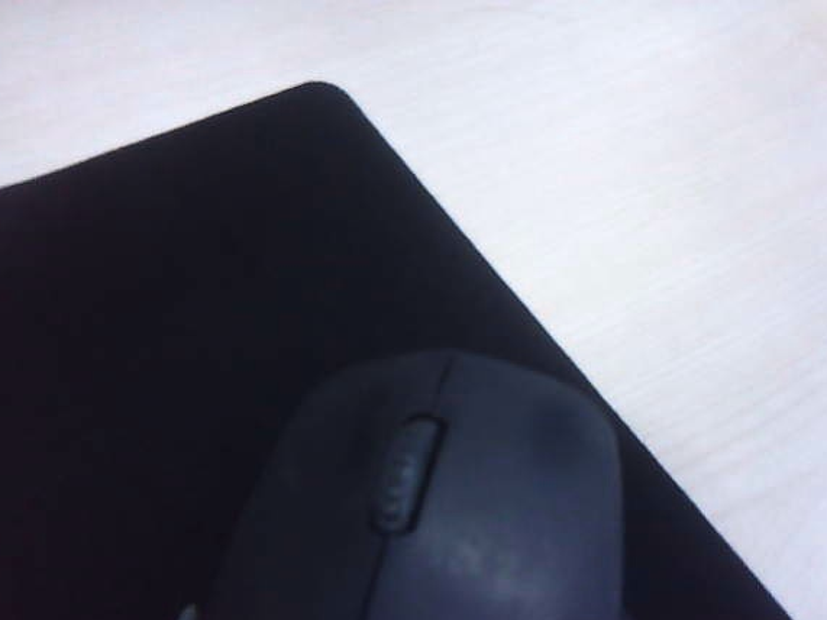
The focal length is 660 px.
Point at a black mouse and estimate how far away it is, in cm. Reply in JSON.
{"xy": [426, 549], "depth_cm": 8.0}
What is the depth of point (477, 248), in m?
0.157
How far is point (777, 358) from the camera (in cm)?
17.0
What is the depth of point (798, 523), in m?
0.152
